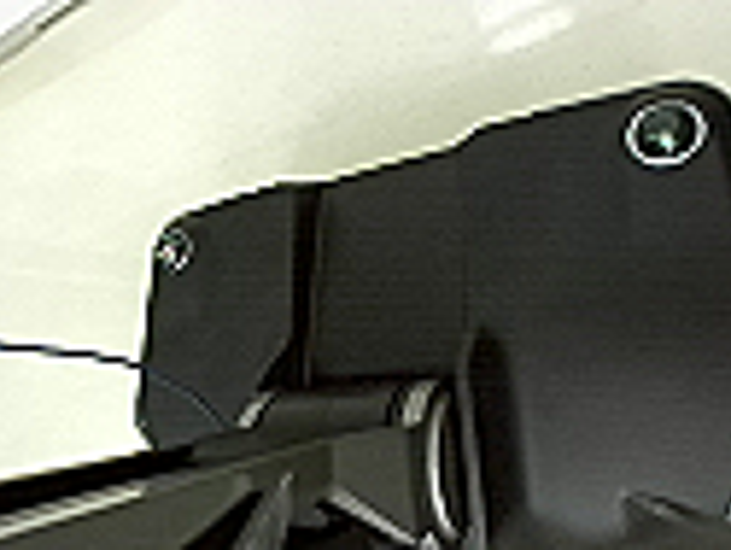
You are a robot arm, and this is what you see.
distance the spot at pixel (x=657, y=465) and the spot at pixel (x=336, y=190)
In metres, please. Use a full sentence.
The vector from the spot at pixel (x=657, y=465) to the spot at pixel (x=336, y=190) has a length of 0.425 metres.
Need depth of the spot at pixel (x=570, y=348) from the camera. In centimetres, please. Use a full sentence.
Seen from the camera, the spot at pixel (x=570, y=348) lies at a depth of 41.2 centimetres.
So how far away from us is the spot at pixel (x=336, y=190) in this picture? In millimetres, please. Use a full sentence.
Relative to the camera, the spot at pixel (x=336, y=190) sits at a depth of 626 millimetres.
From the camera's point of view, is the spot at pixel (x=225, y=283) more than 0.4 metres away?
Yes.
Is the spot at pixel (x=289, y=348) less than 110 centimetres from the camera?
Yes.
